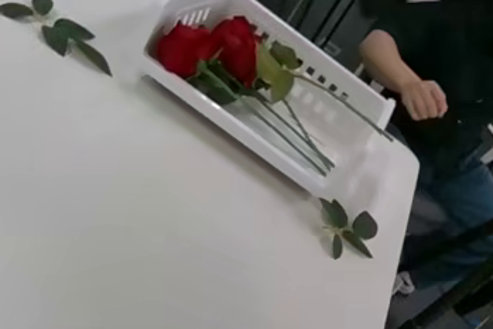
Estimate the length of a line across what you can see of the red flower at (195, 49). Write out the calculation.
Physical size ≈ 15.5 cm
Edge pixels: (157, 48), (256, 52)
Apparent size = sqrt((256 - 157)^2 + (52 - 48)^2) = 99 px
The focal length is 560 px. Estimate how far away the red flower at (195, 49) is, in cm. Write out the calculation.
Distance from the camera = focal length * physical size / apparent size = 560 * 15.5 / 99 = 87.7 cm
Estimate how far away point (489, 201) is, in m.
1.783
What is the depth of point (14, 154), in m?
0.578
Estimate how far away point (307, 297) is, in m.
0.684
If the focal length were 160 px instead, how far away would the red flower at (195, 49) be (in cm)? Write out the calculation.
Distance from the camera = focal length * physical size / apparent size = 160 * 15.5 / 99 = 25.1 cm
